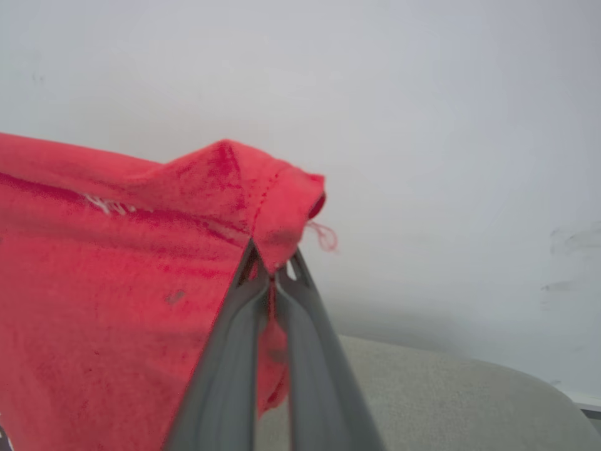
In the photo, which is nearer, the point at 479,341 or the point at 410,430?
the point at 410,430

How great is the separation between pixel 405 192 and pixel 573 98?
19.6cm

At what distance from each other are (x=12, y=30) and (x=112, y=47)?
0.144 meters

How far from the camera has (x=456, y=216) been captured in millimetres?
441

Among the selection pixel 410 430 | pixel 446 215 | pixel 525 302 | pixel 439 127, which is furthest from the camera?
pixel 525 302

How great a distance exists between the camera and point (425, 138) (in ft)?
1.253

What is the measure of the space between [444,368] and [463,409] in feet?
0.157

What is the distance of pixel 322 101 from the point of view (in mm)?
365

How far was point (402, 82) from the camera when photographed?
347 millimetres

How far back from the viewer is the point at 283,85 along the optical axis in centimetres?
35.8

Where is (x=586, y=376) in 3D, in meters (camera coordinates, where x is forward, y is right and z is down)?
(0.618, 0.550, 0.292)

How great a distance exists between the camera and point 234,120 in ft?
1.274

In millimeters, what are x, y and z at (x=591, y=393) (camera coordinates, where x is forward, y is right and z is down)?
(633, 576, 334)

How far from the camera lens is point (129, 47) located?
343 millimetres

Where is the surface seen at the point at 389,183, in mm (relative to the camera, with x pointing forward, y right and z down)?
(421, 118, -57)

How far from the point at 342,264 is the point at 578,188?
1.037 feet

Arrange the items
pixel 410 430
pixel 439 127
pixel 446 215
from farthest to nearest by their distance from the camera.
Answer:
pixel 446 215 → pixel 439 127 → pixel 410 430

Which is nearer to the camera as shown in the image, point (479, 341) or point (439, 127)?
point (439, 127)

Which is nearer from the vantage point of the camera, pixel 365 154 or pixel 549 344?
pixel 365 154

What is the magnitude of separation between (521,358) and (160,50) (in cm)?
78.7

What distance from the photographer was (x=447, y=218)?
0.445 metres

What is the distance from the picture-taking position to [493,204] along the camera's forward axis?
0.425 meters

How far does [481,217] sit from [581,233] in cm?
13.5
